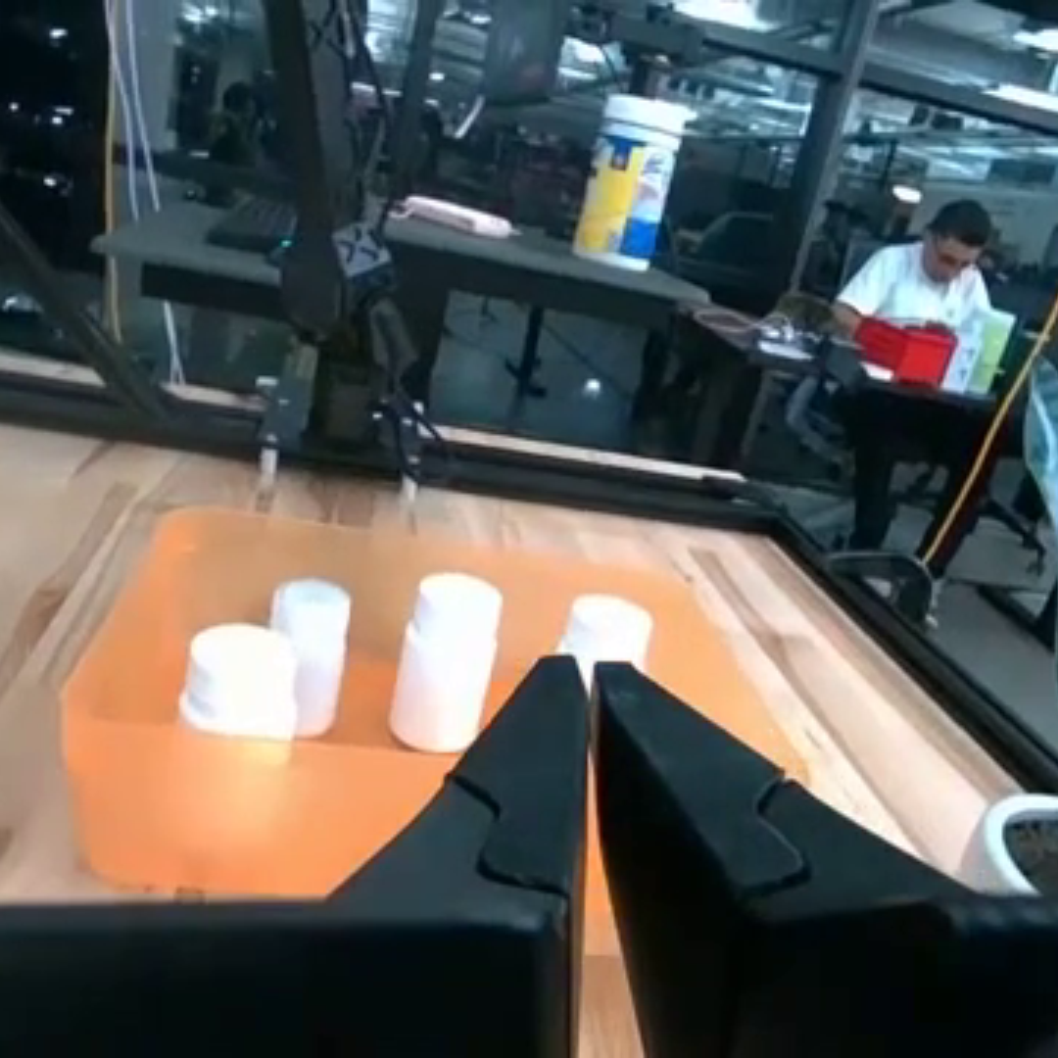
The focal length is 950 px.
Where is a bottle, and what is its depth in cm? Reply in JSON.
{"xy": [448, 656], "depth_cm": 40.5}
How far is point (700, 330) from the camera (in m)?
2.669
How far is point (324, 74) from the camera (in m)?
0.624
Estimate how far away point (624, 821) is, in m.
0.084
